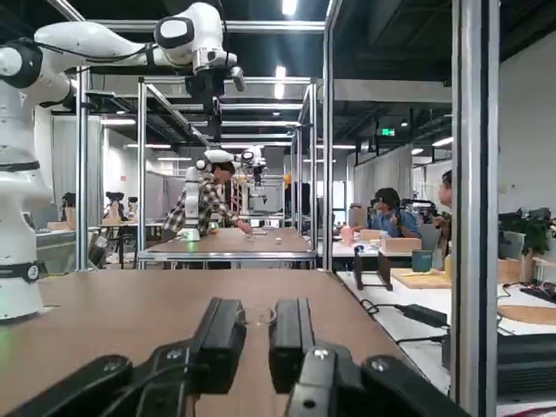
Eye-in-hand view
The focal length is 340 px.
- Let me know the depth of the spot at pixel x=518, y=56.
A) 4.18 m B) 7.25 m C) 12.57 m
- A
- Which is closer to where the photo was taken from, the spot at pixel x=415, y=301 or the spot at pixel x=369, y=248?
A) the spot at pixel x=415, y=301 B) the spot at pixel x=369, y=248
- A
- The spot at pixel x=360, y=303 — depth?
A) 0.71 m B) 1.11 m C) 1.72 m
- B
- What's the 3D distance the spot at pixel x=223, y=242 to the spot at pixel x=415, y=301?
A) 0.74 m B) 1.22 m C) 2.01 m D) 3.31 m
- C
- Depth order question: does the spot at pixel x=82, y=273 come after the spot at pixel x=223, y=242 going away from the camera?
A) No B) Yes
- A
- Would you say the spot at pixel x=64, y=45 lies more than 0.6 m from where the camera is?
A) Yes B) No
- A
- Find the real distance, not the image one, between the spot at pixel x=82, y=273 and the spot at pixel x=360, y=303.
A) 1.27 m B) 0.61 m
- A
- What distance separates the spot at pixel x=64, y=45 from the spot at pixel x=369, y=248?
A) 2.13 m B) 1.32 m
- A
